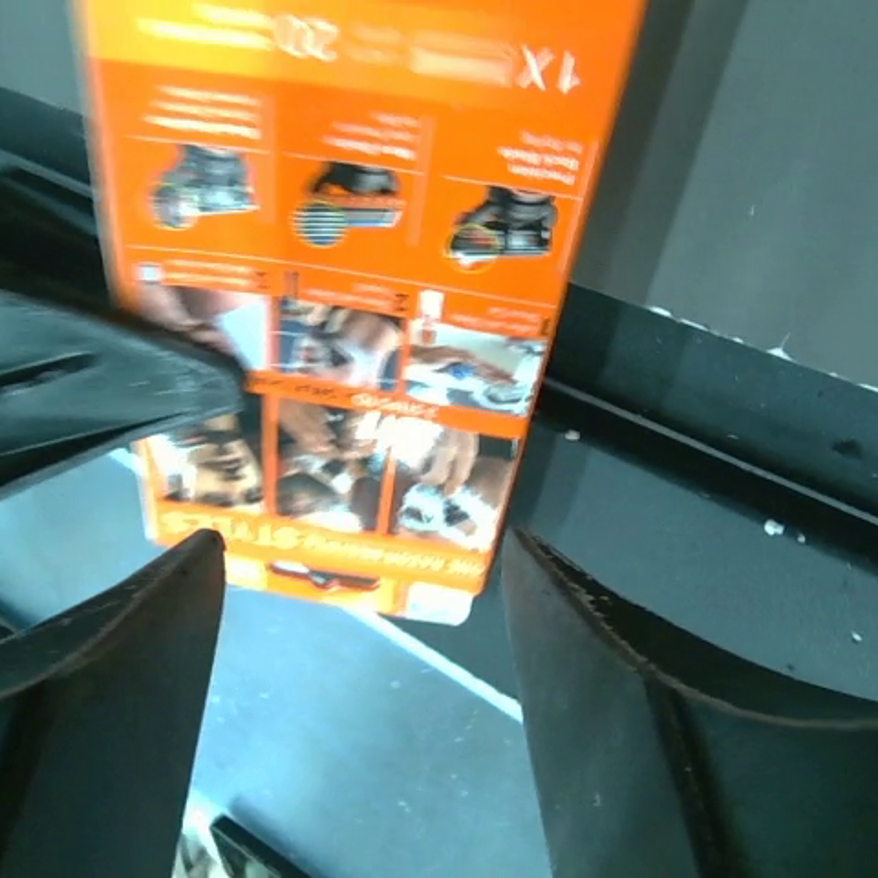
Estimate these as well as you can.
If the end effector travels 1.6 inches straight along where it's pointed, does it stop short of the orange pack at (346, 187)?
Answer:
Yes
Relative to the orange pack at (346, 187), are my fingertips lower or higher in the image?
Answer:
Lower
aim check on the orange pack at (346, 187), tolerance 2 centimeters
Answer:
No
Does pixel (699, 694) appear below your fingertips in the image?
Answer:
Yes
